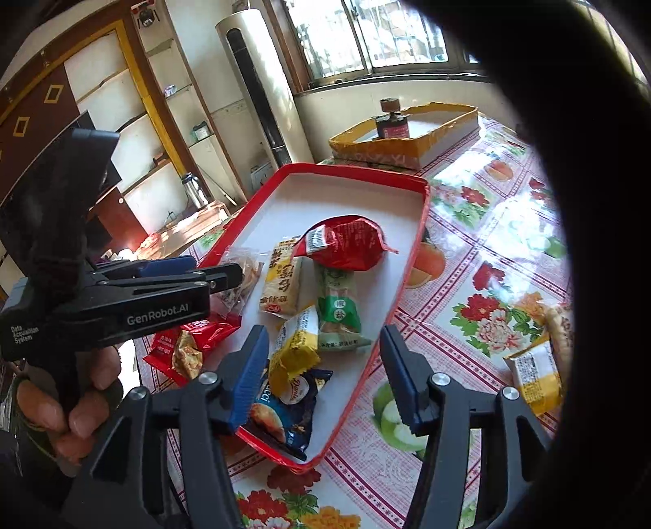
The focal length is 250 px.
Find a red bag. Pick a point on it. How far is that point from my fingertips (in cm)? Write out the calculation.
Where the fingertips would meet: pixel (325, 337), depth ≈ 12.9 cm
Red bag: pixel (349, 241), depth ≈ 19.2 cm
Ahead = object depth − fingertip depth = 19.2 − 12.9 = 6.3 cm
Right of the fingertips ≈ 1.9 cm
Down from the fingertips ≈ -5.7 cm
Straight-line distance = √(ahead² + right² + down²) = √(6.3² + 1.9² + (-5.7)²) = 8.7 cm
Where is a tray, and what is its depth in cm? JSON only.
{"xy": [446, 129], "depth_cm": 30.3}
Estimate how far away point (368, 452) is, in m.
0.14
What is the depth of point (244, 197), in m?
2.06
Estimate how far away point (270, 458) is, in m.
0.13
